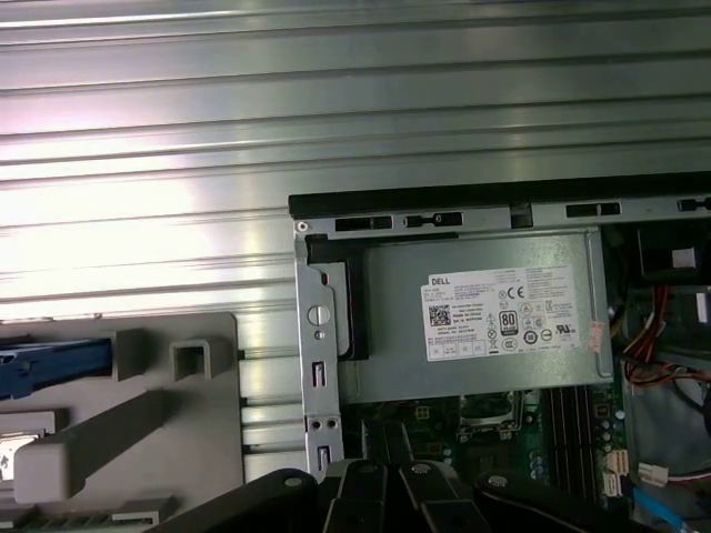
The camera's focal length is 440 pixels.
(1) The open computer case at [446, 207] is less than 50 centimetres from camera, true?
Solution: Yes.
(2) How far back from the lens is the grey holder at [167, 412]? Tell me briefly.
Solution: Around 36.1 centimetres.
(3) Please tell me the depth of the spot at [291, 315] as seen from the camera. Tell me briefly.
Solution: 37.2 centimetres from the camera.
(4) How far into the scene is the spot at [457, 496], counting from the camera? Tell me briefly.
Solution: Around 10.0 centimetres.
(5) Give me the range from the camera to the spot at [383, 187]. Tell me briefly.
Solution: Close to 38.0 centimetres.
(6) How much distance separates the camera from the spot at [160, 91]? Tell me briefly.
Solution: About 37.9 centimetres from the camera.
